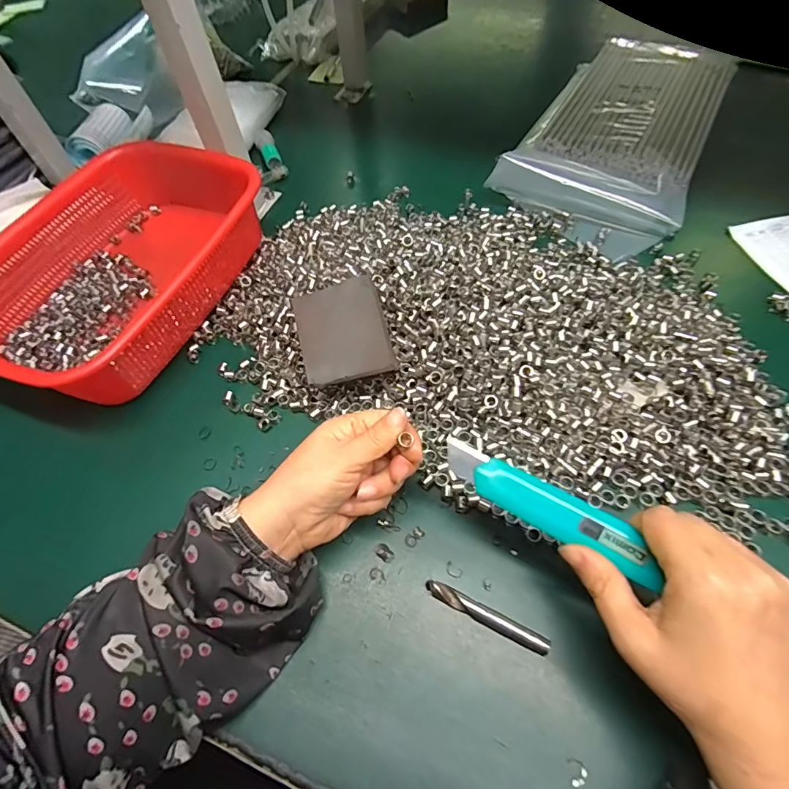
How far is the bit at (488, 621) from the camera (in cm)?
28.1
